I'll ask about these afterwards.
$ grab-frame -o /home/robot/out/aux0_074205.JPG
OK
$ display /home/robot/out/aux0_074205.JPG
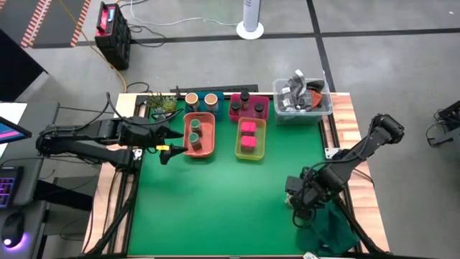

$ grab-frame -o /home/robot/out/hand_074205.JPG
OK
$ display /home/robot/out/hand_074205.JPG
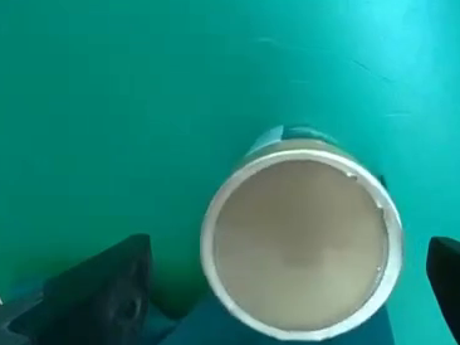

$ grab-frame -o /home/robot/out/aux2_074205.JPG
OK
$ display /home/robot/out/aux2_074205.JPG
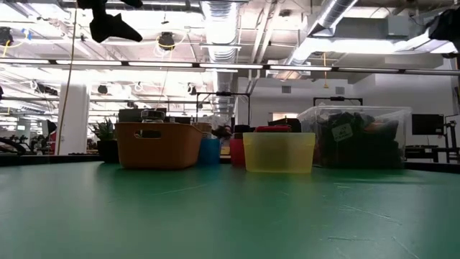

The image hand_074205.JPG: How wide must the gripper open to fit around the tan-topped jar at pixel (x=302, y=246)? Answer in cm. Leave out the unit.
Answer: 6
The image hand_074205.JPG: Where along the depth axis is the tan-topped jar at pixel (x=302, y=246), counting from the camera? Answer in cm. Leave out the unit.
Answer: 12
